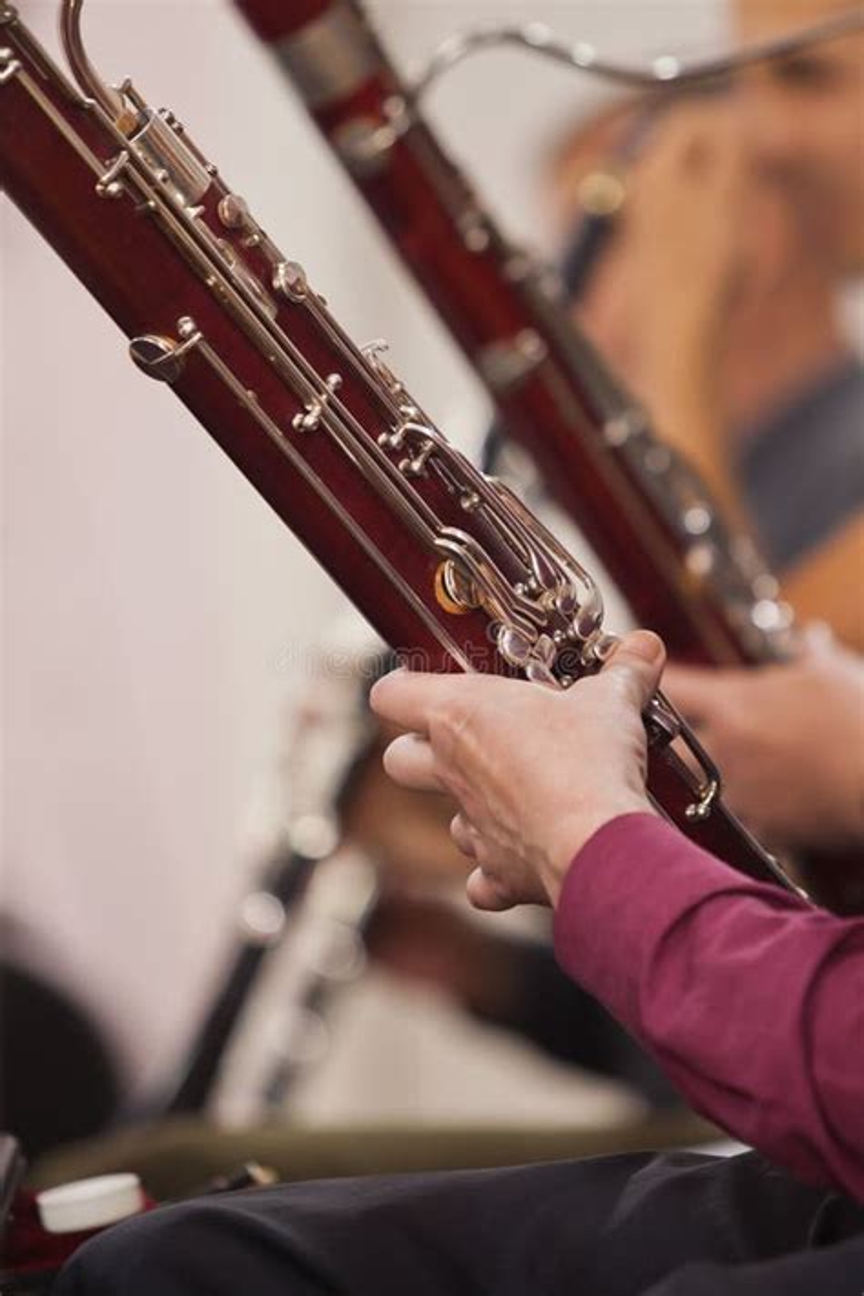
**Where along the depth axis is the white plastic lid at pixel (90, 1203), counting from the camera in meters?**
1.59

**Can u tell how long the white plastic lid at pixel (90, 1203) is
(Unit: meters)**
0.06

